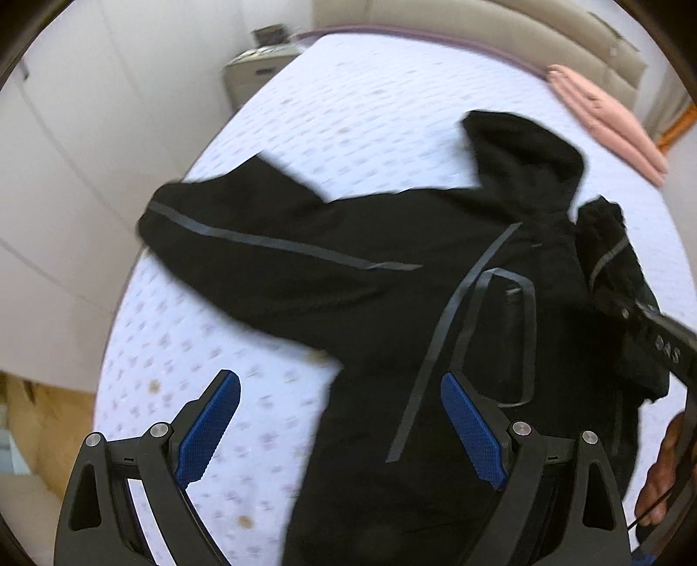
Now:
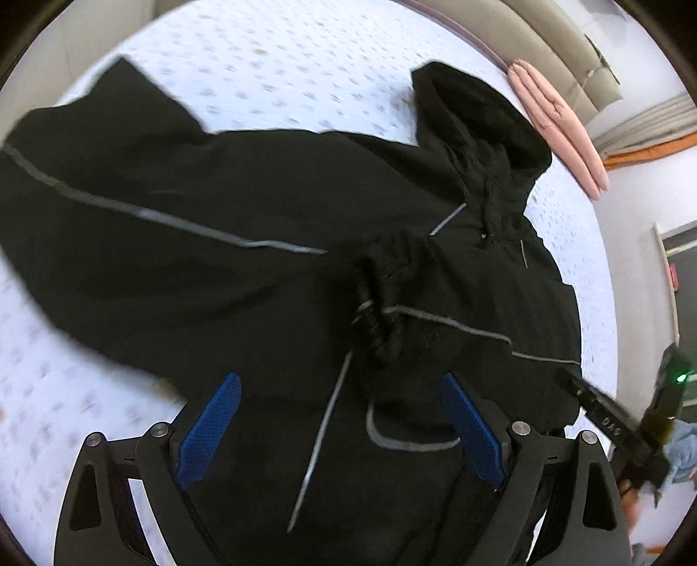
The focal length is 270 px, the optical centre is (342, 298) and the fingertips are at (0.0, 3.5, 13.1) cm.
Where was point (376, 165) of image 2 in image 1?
[445, 208]
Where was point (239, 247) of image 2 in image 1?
[361, 269]
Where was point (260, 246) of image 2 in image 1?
[374, 268]
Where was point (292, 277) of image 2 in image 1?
[399, 283]
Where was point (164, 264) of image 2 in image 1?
[317, 278]
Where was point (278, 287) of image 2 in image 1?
[390, 289]
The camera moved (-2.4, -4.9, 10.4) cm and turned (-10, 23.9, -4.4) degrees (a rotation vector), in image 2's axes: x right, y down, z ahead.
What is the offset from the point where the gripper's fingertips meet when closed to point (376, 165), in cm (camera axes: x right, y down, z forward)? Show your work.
Same point in image 1: (445, 208)
Lens distortion: too large to triangulate
Depth ≈ 21.5 cm
Right of the camera ≈ 3.0 cm
Down from the camera ≈ -11.7 cm
Offset = (right, down, depth) - fingertips = (3.0, -11.7, 21.5) - (0.0, 3.5, 13.1) = (3.0, -15.2, 8.4) cm
Between the fingers? no
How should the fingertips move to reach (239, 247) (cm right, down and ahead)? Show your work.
Same point in image 1: (361, 269)
Lens distortion: too large to triangulate
Depth ≈ 14.4 cm
Right of the camera ≈ -5.9 cm
Down from the camera ≈ -2.9 cm
Offset = (right, down, depth) - fingertips = (-5.9, -2.9, 14.4) - (0.0, 3.5, 13.1) = (-5.9, -6.4, 1.3) cm
Between the fingers? no
